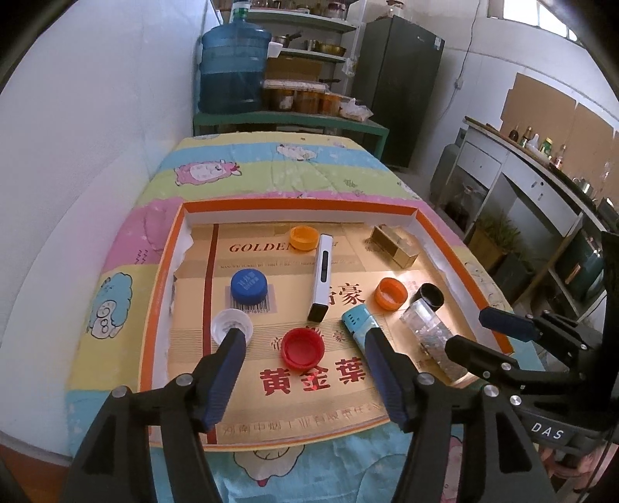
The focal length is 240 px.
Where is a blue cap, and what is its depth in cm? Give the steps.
Position in the image: (248, 285)
Edge pixels: (230, 287), (267, 287)
Apparent size = 267 - 230 = 37 px
Real size ≈ 2.9 cm
Depth = focal length × real size / apparent size = 240 × 2.9 / 37 = 18.8 cm
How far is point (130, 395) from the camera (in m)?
0.06
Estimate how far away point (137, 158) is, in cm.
27.9
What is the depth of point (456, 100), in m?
1.36
